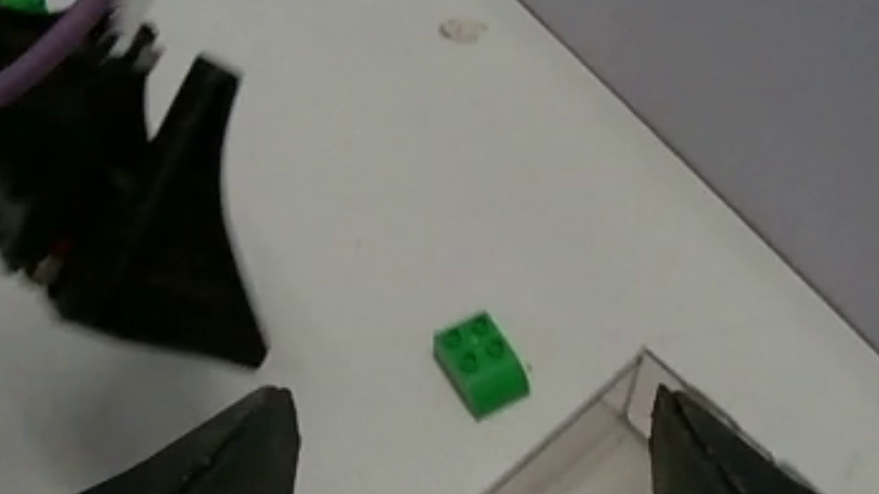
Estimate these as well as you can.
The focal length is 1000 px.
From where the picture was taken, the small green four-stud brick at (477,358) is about 0.509 m away.
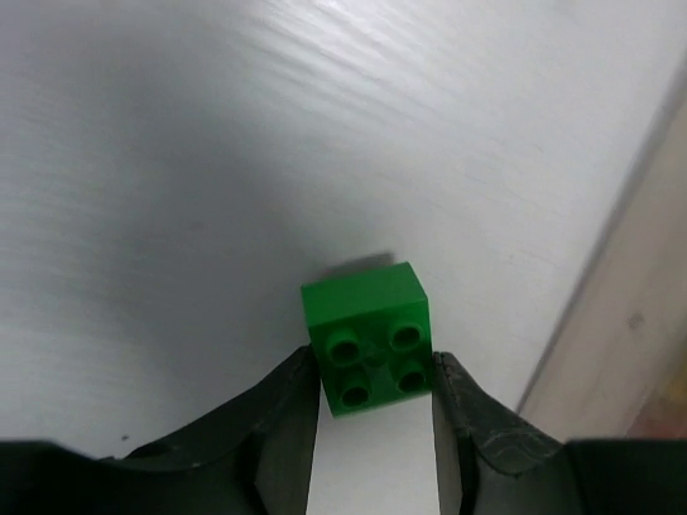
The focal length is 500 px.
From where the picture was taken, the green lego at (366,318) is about 0.128 m away.
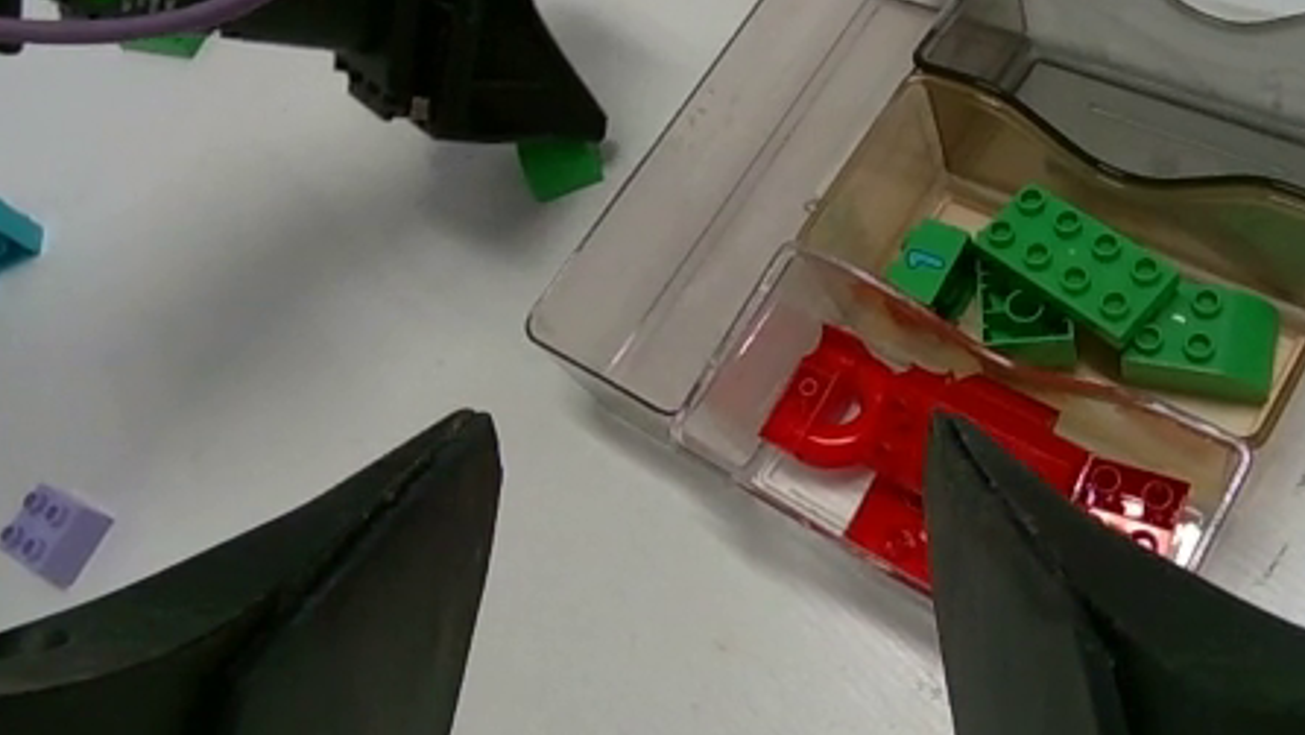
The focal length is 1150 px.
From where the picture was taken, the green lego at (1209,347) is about 0.370 m away.
